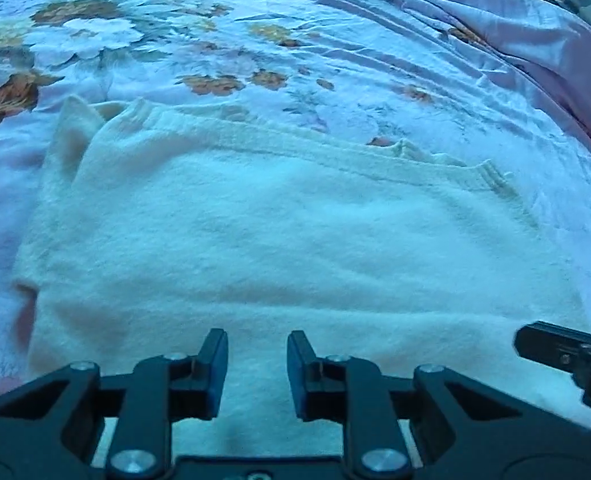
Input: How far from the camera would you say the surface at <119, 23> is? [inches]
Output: Approximately 17.1 in
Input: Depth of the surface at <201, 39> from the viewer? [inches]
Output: Approximately 17.5 in
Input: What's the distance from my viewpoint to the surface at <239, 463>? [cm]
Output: Approximately 6.0 cm
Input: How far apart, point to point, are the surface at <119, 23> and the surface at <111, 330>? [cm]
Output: Approximately 41.9 cm
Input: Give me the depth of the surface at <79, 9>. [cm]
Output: Approximately 44.5 cm
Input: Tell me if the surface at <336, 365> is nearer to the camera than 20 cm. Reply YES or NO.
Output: YES
